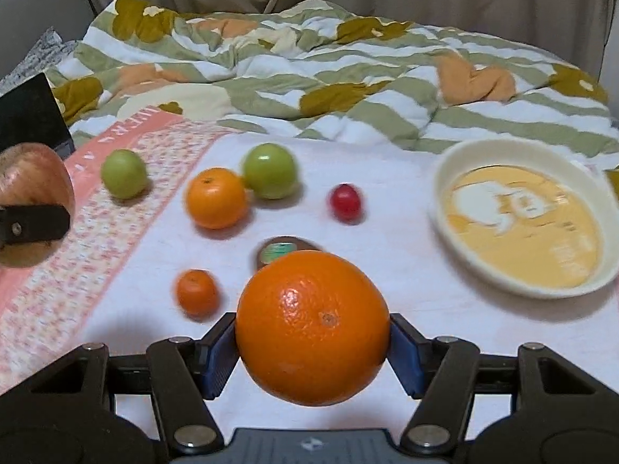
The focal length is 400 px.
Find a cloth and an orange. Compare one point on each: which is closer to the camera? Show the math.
Cloth: at (315, 70), depth ≈ 97.2 cm
Orange: at (311, 323), depth ≈ 11.5 cm
Compare the depths: 11.5 < 97.2
Answer: orange
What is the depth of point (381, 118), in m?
0.724
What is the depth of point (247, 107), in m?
0.844
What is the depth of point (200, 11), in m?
1.353
